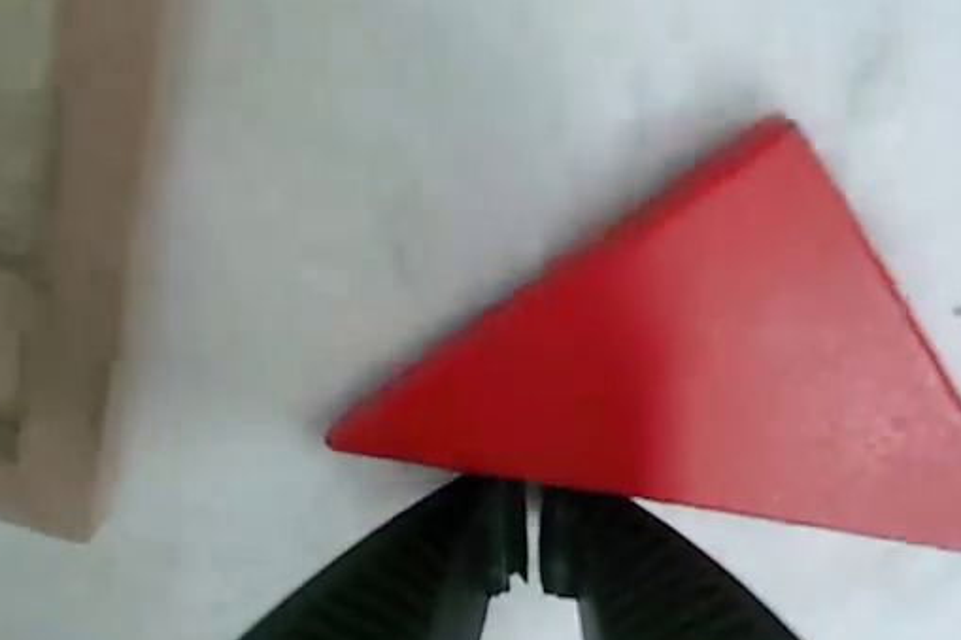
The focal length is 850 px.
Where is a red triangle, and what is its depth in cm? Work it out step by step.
Location: (725, 355)
Edges: (685, 503), (743, 139)
Size in pixels = √((743 − 685)² + (503 − 139)²) = 369 px
True size ≈ 4.8 cm
Distance from the camera = focal length × true size / size in pixels = 850 × 4.8 / 369 = 11.1 cm
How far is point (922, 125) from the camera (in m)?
0.101
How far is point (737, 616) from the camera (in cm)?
9.6
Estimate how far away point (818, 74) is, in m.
0.099
